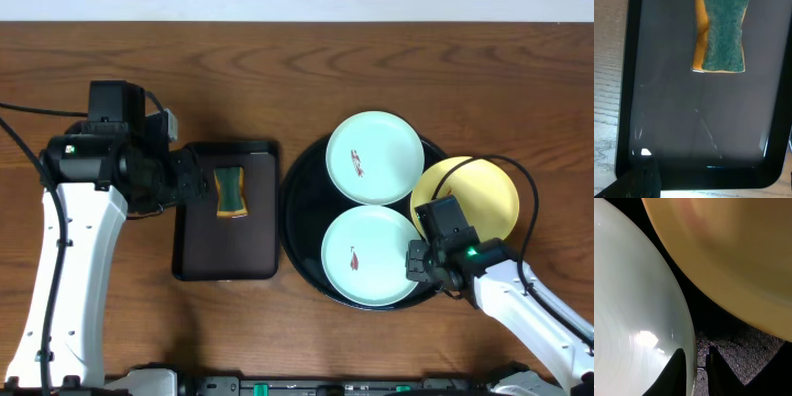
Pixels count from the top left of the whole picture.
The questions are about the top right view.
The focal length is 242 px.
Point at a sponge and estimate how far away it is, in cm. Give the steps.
Location: (721, 27)
Edge pixels: (696, 26), (742, 28)
Apparent span = √((742 - 696)² + (28 - 26)²) = 46 px
True span ≈ 4.9 cm
Distance from the camera = focal length · true span / apparent span = 242 · 4.9 / 46 = 25.8 cm
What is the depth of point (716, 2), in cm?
24.2
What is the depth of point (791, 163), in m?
0.340
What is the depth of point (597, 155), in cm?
27.1
